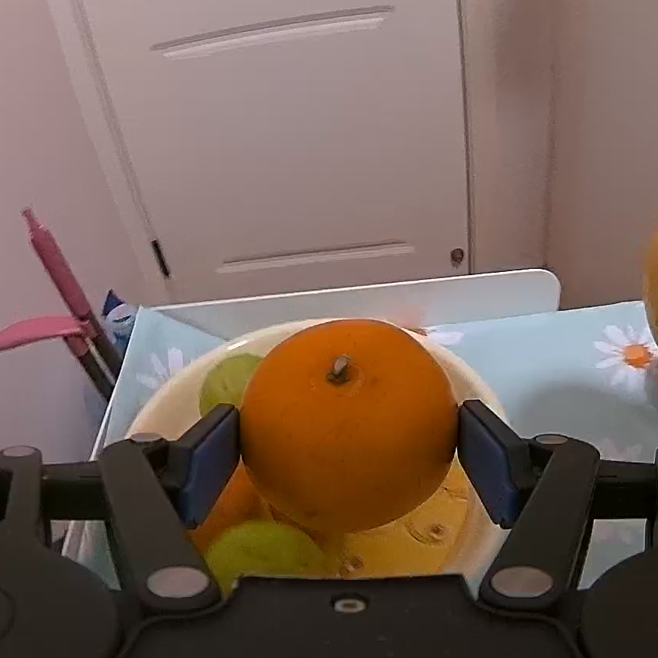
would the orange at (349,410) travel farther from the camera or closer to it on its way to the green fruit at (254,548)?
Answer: farther
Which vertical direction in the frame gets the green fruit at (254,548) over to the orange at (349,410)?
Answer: up
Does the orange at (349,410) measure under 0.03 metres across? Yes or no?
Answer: no
